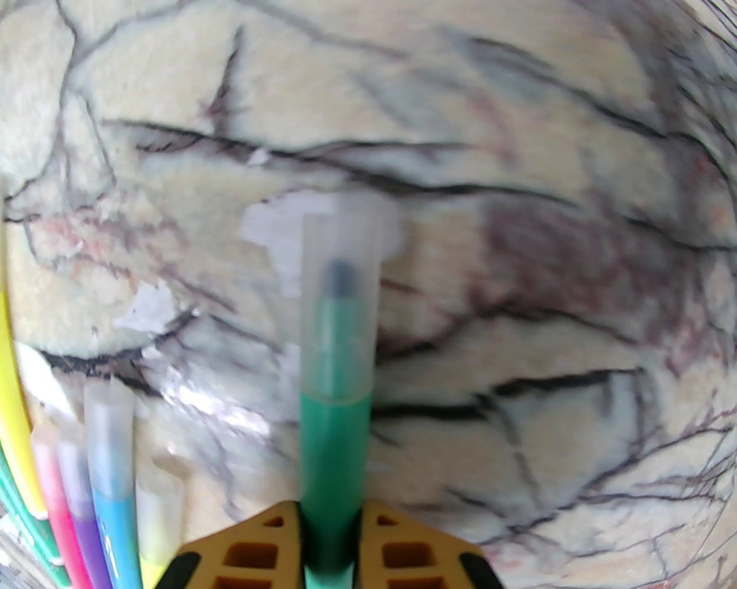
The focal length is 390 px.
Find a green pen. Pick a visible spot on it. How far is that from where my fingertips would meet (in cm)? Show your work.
Where the fingertips would meet: at (340, 489), depth ≈ 9.0 cm
Green pen: at (341, 244), depth ≈ 7.6 cm
Ahead = object depth − fingertip depth = 7.6 − 9.0 = -1.4 cm
Right of the fingertips ≈ 0.0 cm
Down from the fingertips ≈ -6.0 cm
Distance = √(ahead² + right² + down²) = √((-1.4)² + 0.0² + (-6.0)²) = 6.2 cm
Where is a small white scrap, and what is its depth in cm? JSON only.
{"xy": [152, 309], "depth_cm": 9.4}
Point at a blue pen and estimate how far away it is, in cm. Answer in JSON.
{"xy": [108, 400], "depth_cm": 9.2}
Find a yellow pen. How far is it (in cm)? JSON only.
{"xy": [19, 420], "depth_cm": 10.4}
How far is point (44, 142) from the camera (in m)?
0.091
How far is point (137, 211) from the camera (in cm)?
9.0
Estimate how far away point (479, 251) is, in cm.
8.2
